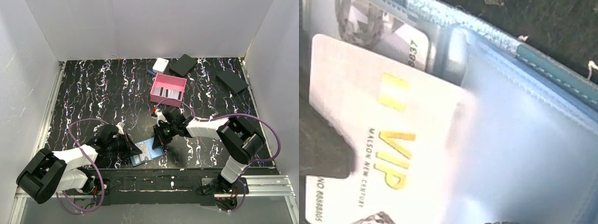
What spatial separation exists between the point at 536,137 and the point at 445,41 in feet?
0.14

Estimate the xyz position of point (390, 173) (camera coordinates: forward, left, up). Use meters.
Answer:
(0.171, 0.020, -0.022)

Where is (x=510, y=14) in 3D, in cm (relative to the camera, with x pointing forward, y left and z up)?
(13.8, -1.8, 2.7)

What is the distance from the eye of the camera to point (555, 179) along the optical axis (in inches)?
5.06

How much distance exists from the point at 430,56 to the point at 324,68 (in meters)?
0.03

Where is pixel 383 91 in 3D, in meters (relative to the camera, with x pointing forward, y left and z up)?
(0.156, 0.020, 0.006)

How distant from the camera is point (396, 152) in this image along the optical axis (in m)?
0.17

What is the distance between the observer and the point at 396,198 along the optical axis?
0.17m

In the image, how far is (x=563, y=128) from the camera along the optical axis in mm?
124

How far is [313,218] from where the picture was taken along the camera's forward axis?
194mm

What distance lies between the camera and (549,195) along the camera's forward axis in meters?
0.13

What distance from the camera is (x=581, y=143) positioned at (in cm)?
12.0

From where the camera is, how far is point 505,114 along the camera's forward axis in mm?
138

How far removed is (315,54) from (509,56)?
0.06 metres

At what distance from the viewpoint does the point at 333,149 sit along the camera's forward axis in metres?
0.17

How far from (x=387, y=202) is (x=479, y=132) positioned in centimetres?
5.1

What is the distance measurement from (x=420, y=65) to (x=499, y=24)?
30 mm

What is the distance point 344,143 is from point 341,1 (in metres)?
0.05
